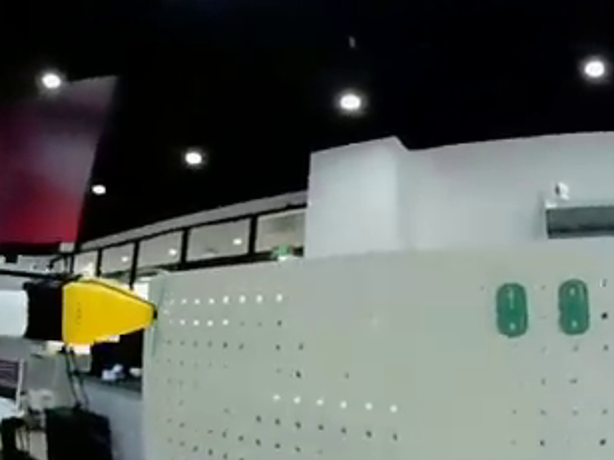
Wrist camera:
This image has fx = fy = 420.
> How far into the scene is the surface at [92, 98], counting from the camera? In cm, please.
72.4
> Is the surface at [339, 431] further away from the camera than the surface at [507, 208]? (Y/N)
N
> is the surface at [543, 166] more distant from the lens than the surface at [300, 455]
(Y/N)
Y
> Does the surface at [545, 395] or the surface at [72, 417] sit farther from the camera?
surface at [72, 417]
